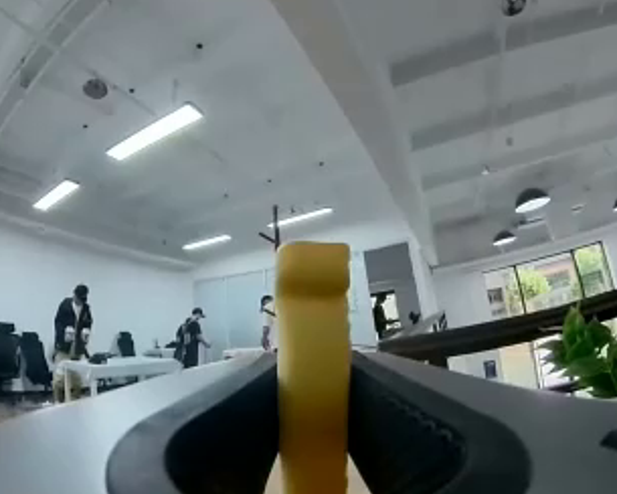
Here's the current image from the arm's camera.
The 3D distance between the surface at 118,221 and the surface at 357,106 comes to 5.7 meters.
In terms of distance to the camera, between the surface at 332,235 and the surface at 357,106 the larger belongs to the surface at 332,235.
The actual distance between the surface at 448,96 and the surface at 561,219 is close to 4.9 meters.
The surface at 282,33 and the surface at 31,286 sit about 5.8 meters from each other.
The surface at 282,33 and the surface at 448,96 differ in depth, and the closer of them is the surface at 282,33.
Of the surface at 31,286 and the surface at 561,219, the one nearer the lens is the surface at 31,286.
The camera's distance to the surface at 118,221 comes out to 5.6 meters.
